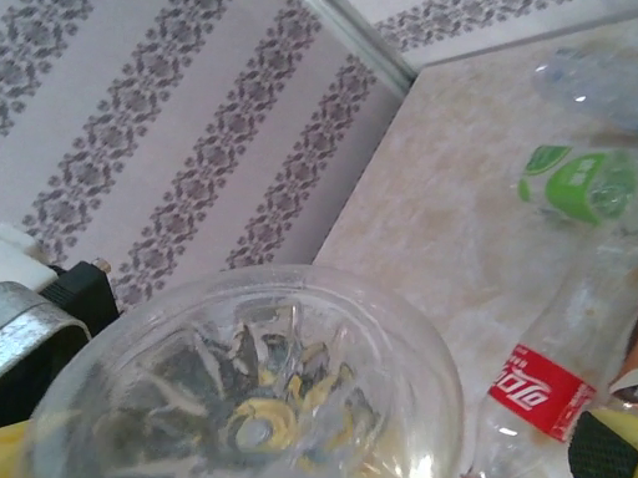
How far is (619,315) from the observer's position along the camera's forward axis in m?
0.352

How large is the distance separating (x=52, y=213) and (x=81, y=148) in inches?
3.68

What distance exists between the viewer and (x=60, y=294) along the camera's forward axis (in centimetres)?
11.8

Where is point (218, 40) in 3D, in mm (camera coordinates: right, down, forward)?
(-147, -291, 727)

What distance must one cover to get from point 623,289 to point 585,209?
0.074 meters

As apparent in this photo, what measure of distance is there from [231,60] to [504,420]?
61.7 cm

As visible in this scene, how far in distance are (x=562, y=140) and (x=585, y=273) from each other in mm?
198

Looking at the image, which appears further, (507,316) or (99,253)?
(99,253)

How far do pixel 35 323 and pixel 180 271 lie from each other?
0.653 m

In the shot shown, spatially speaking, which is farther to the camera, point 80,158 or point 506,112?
point 80,158

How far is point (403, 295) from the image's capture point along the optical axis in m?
0.578

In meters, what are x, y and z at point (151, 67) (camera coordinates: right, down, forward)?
(-0.232, -0.237, 0.688)

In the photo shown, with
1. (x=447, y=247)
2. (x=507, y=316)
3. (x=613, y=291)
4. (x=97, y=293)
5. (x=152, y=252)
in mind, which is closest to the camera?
(x=97, y=293)

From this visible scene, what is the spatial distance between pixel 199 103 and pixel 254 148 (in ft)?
0.344

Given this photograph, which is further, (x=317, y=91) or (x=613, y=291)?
(x=317, y=91)

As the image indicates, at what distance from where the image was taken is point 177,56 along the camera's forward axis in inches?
27.65

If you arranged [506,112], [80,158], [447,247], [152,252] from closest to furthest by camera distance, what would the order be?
[447,247], [506,112], [80,158], [152,252]

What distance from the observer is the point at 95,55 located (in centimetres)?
65.3

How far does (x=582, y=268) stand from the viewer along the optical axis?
0.377 meters

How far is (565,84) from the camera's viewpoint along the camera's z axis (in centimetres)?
48.6

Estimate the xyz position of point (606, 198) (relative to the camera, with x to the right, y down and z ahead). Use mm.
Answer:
(231, -33, 385)

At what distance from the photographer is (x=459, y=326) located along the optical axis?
0.490m

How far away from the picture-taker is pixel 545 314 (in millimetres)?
371
